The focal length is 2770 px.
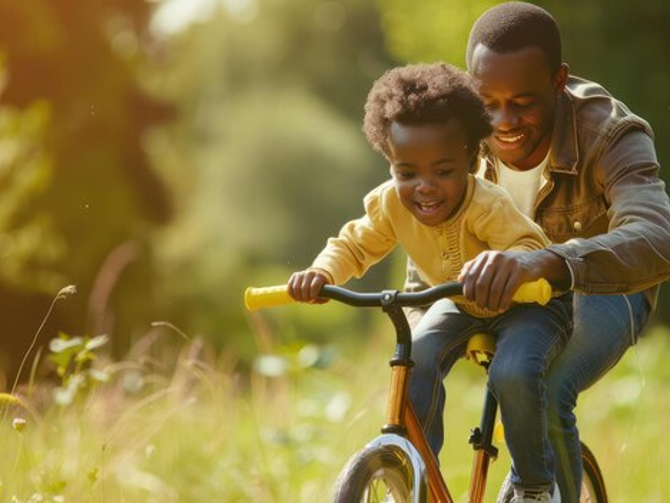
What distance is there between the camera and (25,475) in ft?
33.2

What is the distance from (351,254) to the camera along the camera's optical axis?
26.3ft

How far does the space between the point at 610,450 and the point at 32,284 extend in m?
17.2

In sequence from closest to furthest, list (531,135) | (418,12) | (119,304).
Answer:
(531,135) → (418,12) → (119,304)

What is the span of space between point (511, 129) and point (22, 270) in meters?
22.8

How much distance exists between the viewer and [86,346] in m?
9.03

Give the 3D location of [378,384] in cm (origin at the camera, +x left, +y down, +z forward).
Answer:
(-24, 75, 1547)

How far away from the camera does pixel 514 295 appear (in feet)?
21.6

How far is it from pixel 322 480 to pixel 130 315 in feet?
104

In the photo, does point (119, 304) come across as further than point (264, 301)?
Yes

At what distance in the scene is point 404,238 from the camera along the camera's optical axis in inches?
312

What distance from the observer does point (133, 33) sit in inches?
1880

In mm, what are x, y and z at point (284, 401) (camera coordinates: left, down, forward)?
(265, 784, 14434)

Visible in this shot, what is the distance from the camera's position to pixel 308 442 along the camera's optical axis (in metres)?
13.5

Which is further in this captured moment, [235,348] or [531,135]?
[235,348]

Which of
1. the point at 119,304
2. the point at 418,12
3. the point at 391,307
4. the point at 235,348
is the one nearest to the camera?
the point at 391,307

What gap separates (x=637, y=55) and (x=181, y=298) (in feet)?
70.2

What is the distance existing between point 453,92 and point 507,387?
81 centimetres

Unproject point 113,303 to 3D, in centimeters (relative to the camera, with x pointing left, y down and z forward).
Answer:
(345, 80, 4320)

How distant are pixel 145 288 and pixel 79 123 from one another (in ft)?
13.7

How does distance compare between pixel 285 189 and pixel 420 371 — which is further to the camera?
pixel 285 189

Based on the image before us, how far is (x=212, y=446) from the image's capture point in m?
12.7

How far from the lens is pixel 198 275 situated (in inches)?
2473
